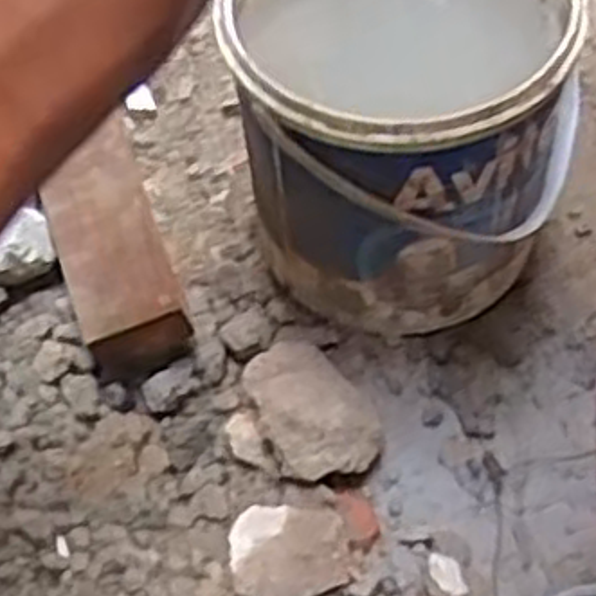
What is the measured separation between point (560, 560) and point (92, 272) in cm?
30.8

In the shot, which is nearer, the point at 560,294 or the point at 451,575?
the point at 451,575

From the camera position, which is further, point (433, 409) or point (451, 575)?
point (433, 409)

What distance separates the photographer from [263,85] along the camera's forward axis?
538mm

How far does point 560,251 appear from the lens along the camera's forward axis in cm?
70.2

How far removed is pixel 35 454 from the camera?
0.635 meters

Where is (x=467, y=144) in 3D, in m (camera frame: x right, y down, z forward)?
(0.080, -0.072, 0.534)

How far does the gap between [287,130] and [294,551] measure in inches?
8.63

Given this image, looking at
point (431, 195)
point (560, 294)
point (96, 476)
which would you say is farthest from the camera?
point (560, 294)

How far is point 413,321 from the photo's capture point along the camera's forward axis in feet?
2.180

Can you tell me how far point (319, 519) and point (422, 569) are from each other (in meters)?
0.062

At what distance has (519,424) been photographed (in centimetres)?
65.8

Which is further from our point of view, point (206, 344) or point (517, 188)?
point (206, 344)

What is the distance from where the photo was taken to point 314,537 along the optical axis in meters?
0.597

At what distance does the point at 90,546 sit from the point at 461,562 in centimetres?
20.0

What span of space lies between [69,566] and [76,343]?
0.441 ft

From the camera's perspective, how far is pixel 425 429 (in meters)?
0.654

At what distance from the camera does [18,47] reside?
0.362 meters

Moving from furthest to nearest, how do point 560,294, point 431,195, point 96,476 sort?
point 560,294 > point 96,476 > point 431,195

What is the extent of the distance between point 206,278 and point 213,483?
0.455 ft

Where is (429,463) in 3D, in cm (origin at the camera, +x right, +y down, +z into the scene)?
(7.6, 9.5, 64.6)

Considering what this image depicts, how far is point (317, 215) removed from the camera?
63.2cm

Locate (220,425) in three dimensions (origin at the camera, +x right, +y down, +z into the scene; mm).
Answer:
(-45, 74, 656)
